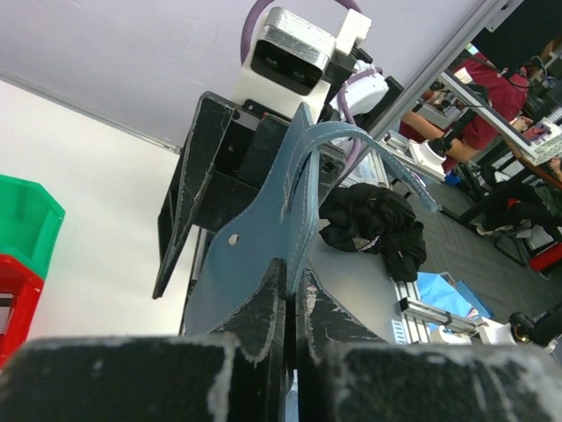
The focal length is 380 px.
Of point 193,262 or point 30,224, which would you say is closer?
point 30,224

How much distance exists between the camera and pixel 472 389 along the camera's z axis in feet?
0.100

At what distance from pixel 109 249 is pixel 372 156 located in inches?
39.14

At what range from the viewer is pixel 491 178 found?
13.705 ft

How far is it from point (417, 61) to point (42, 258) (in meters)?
0.752

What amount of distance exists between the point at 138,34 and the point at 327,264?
60.9 cm

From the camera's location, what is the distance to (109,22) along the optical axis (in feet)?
2.366

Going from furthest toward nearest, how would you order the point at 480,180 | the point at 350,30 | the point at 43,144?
the point at 480,180
the point at 43,144
the point at 350,30

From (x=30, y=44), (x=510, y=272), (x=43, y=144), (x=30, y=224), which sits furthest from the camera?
(x=510, y=272)

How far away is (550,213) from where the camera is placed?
3.370 meters

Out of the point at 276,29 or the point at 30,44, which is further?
the point at 30,44

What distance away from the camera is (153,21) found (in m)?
0.721

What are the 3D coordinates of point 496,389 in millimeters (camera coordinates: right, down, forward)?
(18, 15, 30)

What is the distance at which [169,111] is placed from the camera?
33.66 inches

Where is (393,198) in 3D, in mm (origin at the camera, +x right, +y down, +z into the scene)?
(300, -34, 997)

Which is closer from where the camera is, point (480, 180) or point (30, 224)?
point (30, 224)

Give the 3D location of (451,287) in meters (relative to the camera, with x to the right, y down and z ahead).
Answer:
(1.057, 0.469, 2.296)

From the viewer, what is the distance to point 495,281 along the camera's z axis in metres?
3.140

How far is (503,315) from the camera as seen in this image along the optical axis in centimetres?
285.5

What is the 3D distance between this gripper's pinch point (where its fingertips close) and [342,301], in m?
0.698

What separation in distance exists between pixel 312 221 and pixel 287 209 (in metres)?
0.022

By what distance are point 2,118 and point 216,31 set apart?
15.97 inches

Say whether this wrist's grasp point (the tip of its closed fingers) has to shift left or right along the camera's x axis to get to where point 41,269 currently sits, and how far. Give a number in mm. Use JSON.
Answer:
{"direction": "left", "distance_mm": 317}

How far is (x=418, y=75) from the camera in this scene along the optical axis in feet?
2.599

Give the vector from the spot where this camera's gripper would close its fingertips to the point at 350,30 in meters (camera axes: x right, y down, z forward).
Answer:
(0.038, -0.129, 0.079)

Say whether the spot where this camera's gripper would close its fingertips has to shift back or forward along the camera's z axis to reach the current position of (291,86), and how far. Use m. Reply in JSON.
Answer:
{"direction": "forward", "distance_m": 0.097}

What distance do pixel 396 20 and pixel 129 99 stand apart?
1.888 feet
